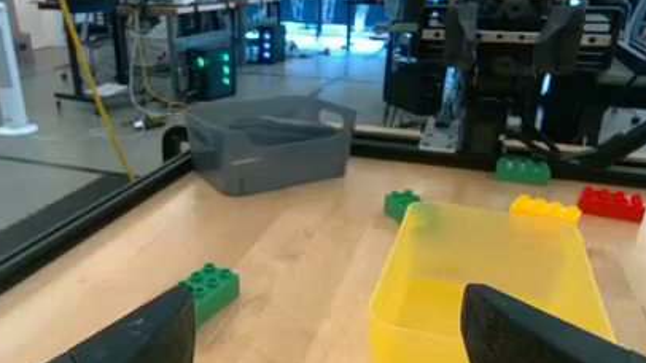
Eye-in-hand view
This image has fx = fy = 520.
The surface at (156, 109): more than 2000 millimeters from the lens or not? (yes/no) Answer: Yes.
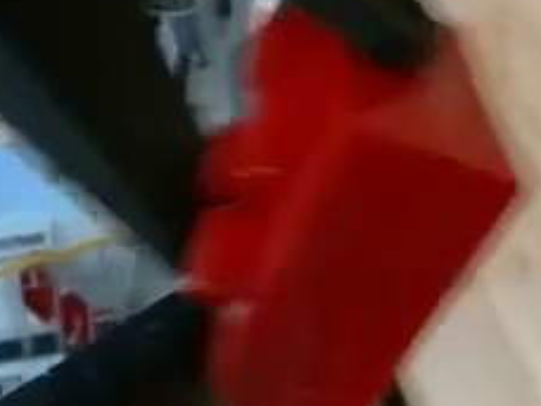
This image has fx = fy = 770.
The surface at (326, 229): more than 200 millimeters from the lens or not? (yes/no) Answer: No.
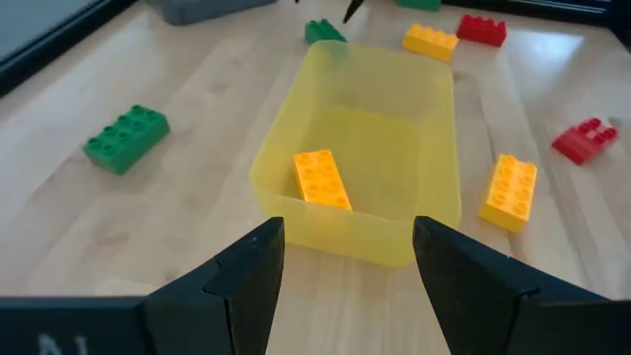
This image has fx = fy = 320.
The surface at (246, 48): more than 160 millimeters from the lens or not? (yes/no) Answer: Yes.
